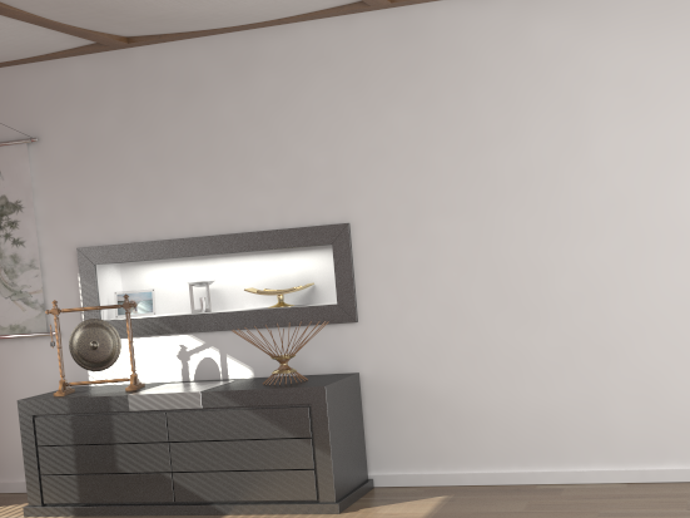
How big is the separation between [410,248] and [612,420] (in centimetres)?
131

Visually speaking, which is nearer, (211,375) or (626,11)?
(626,11)

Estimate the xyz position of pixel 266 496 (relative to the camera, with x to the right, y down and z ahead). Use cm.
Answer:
(-38, 114, 530)

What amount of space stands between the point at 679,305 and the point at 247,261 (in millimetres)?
2349

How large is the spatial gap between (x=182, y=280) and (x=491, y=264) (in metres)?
1.85

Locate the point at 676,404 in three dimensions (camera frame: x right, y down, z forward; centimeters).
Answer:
(158, 69, 520)

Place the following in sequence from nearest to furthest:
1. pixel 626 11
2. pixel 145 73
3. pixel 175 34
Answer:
pixel 626 11, pixel 175 34, pixel 145 73

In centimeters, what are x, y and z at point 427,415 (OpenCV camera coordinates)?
(42, 80, 561)

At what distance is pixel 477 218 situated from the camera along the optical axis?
5.49m

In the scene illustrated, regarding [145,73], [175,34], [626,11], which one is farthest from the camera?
[145,73]

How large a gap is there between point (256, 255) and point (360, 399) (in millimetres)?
1068

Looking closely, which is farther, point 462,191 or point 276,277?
point 276,277

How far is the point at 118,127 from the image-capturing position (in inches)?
242

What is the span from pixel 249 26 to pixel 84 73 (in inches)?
44.7

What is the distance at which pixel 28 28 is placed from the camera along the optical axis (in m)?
5.23

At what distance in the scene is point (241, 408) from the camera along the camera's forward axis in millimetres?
5354

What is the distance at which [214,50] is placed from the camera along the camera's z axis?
5930 millimetres

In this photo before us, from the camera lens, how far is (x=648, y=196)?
205 inches

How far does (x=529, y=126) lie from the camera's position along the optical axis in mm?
5394

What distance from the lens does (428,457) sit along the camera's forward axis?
5613 mm

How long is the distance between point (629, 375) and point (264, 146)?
220 cm

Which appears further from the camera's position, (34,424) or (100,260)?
(100,260)

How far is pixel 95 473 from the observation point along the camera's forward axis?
5.61m
